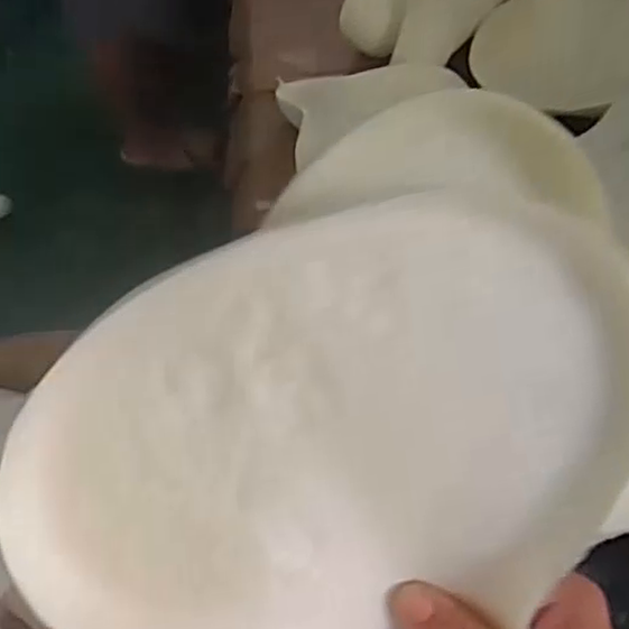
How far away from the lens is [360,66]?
1016 millimetres

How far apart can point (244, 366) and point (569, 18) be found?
34.68 inches

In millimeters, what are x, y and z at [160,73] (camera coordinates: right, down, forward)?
(-293, -460, 1443)

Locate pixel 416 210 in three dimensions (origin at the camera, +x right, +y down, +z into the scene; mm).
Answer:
(38, -39, 292)

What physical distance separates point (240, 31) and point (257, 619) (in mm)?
990

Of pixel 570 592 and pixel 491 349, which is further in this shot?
pixel 570 592

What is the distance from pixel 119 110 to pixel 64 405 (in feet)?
4.162

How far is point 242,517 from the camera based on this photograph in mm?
308

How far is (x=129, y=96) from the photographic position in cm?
144.7

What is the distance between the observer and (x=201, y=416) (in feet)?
0.992

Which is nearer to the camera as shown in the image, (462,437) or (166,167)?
(462,437)

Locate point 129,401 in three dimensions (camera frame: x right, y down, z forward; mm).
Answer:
(-72, 34, 295)

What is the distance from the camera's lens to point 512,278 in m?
0.291

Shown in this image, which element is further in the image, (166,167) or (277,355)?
(166,167)

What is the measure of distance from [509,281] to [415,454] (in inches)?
3.02

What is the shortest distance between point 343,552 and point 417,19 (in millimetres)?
781

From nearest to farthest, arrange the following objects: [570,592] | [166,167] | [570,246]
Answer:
[570,246], [570,592], [166,167]

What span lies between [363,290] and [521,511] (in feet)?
0.336

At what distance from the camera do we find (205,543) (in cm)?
30.5

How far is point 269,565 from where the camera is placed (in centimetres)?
31.1

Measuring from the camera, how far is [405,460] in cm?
30.9

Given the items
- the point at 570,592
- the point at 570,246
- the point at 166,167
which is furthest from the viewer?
the point at 166,167

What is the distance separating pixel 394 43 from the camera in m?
0.960
